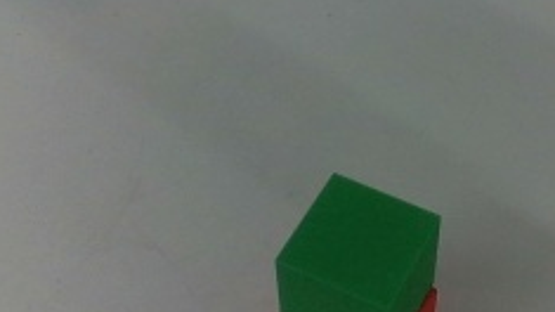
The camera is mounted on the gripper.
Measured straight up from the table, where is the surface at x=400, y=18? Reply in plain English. Its height is 0 millimeters.
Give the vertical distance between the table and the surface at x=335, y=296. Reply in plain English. It's 91 millimeters up.
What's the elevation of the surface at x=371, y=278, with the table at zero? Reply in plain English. Its height is 99 millimeters.
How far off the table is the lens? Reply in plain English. The camera is at 447 millimeters.
